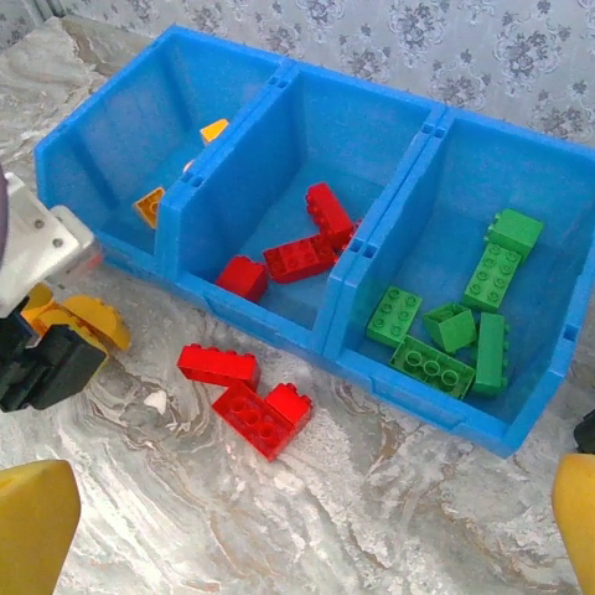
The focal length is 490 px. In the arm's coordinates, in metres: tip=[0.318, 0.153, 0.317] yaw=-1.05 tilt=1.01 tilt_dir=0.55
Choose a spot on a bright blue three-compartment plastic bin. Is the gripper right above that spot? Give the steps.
Bright blue three-compartment plastic bin: pixel (427, 170)
Spot straight below the gripper: (337, 573)
Offset right in the picture: about 0.085 m
Offset up in the picture: about 0.271 m
Picture right, in the arm's axes = (cos(yaw), sin(yaw)) = (cos(-1.05), sin(-1.05)) = (0.498, -0.867)
Picture up, in the arm's axes = (-sin(yaw), cos(yaw)) = (0.867, 0.498)
Move = offset right * picture right + offset up * picture up = 0.085 * (0.498, -0.867) + 0.271 * (0.867, 0.498) = (0.277, 0.061) m
Target = tip + move = (0.318, 0.153) + (0.277, 0.061) = (0.595, 0.214) m
Distance to move = sqrt(0.277^2 + 0.061^2) = 0.284 m
Lined up (within 0.02 m)? 0.284 >= 0.02, so no
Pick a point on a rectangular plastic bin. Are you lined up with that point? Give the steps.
Rectangular plastic bin: pixel (490, 166)
Spot straight below the gripper: (337, 573)
Offset right in the picture: about 0.151 m
Offset up in the picture: about 0.308 m
Picture right, in the arm's axes = (cos(yaw), sin(yaw)) = (cos(-1.05), sin(-1.05)) = (0.498, -0.867)
Picture up, in the arm's axes = (-sin(yaw), cos(yaw)) = (0.867, 0.498)
Move = offset right * picture right + offset up * picture up = 0.151 * (0.498, -0.867) + 0.308 * (0.867, 0.498) = (0.342, 0.022) m
Target = tip + move = (0.318, 0.153) + (0.342, 0.022) = (0.660, 0.175) m
Distance to move = sqrt(0.342^2 + 0.022^2) = 0.343 m
Lined up (within 0.02 m)? 0.343 >= 0.02, so no
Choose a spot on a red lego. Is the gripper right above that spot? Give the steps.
Red lego: pixel (244, 278)
Spot straight below the gripper: (337, 573)
Offset right in the picture: about -0.072 m
Offset up in the picture: about 0.229 m
Picture right, in the arm's axes = (cos(yaw), sin(yaw)) = (cos(-1.05), sin(-1.05)) = (0.498, -0.867)
Picture up, in the arm's axes = (-sin(yaw), cos(yaw)) = (0.867, 0.498)
Move = offset right * picture right + offset up * picture up = -0.072 * (0.498, -0.867) + 0.229 * (0.867, 0.498) = (0.163, 0.176) m
Target = tip + move = (0.318, 0.153) + (0.163, 0.176) = (0.481, 0.329) m
Distance to move = sqrt(0.163^2 + 0.176^2) = 0.240 m
Lined up (within 0.02 m)? 0.240 >= 0.02, so no
